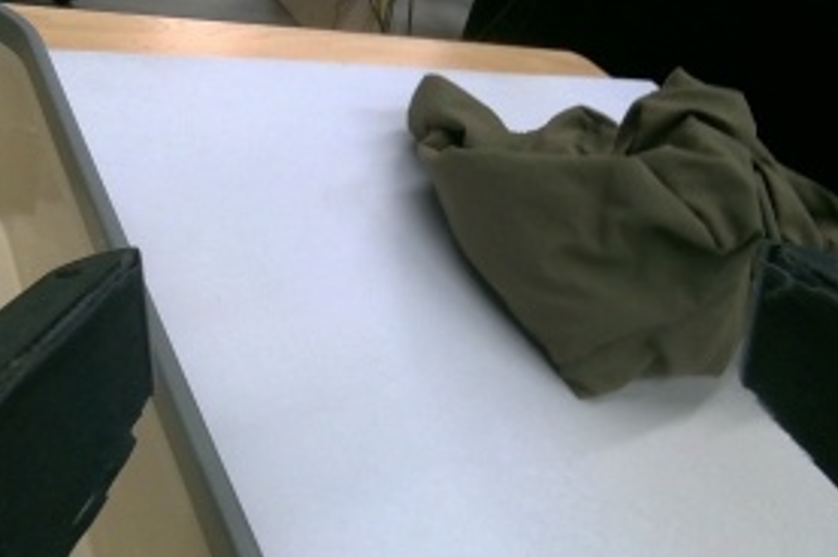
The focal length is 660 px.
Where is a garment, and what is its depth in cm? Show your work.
Pixel: (612, 216)
Opposite edges: (500, 295), (717, 88)
Size in pixels = sqrt((717 - 500)^2 + (295 - 88)^2) = 300 px
Physical size ≈ 13.7 cm
Distance from the camera = focal length * physical size / size in pixels = 660 * 13.7 / 300 = 30.1 cm
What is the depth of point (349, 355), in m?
0.280
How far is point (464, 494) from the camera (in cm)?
24.6
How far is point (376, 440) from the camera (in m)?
0.251
